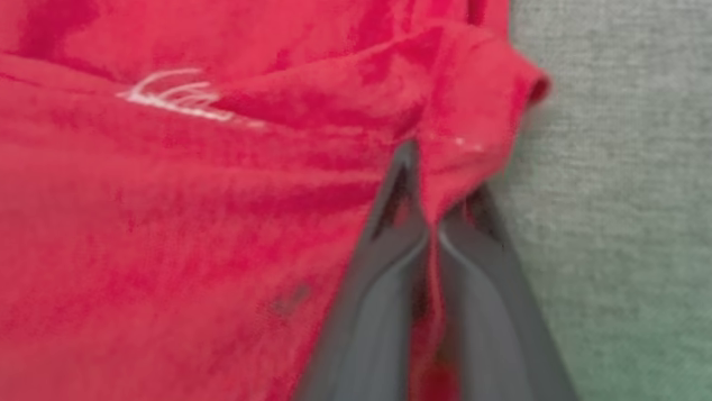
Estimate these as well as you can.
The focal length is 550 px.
**Question:** How far away does point x=78, y=46 sit from the point where this was shot? (Unit: cm) Just the number.
**Answer:** 12

**Question:** Point x=279, y=334 and point x=585, y=33: distance? (Unit: cm) Just the number.
**Answer:** 8

**Question:** Estimate, in the real 3D scene, the distance from point x=569, y=35 to point x=192, y=239. (Unit: cm) Just the number.
**Answer:** 8

**Question:** How far does point x=192, y=239 lie from the point of view of this shot? (Unit: cm) Just the number.
**Answer:** 10

